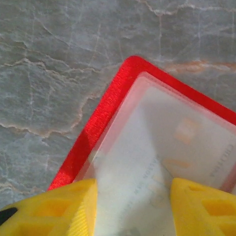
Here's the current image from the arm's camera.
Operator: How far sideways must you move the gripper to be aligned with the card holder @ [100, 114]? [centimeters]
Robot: Roughly 2 centimeters to the left.
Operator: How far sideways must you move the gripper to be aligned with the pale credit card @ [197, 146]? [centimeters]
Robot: Roughly 3 centimeters to the right.
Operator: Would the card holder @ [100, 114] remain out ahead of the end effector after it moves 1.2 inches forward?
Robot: No.
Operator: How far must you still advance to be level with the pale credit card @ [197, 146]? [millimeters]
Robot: Close to 6 millimeters.
